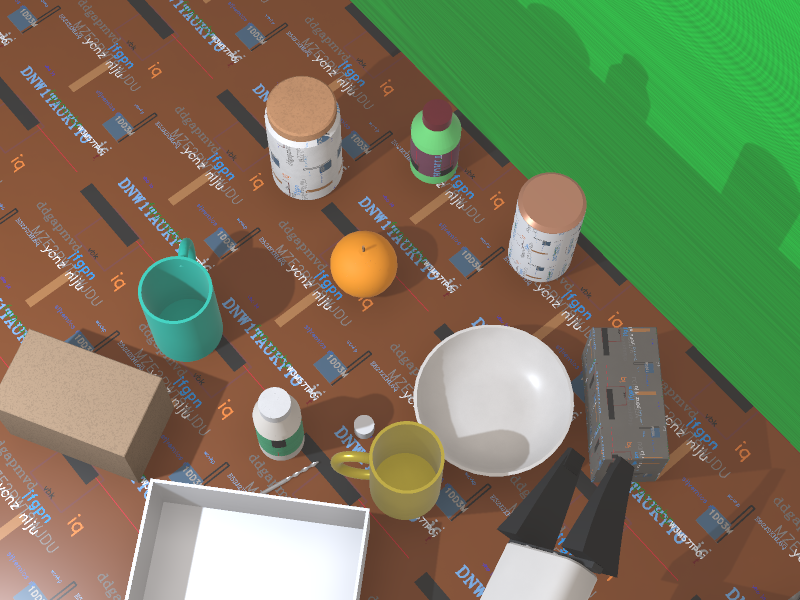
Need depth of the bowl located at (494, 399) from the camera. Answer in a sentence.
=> The bowl located at (494, 399) sits about 4.6 ft away.
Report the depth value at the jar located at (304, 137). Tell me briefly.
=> About 4.5 ft.
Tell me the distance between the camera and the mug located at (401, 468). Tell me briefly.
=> 4.5 ft.
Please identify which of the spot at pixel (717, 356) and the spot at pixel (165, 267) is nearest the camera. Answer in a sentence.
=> That would be the spot at pixel (165, 267).
